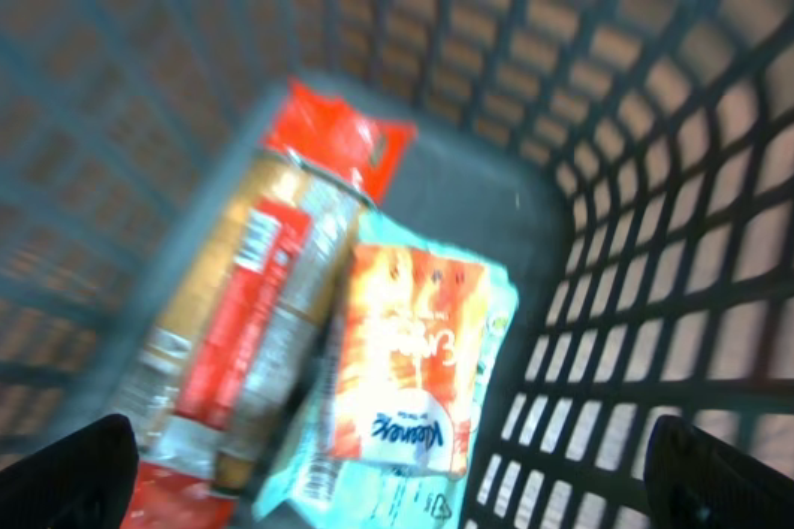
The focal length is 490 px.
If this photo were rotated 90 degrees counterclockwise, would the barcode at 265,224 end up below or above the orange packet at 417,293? Below.
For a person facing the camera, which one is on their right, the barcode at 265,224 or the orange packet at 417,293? The barcode.
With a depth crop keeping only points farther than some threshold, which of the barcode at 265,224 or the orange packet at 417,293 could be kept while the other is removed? The barcode.
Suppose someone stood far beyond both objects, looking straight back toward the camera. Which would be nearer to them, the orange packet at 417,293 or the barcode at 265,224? The barcode.
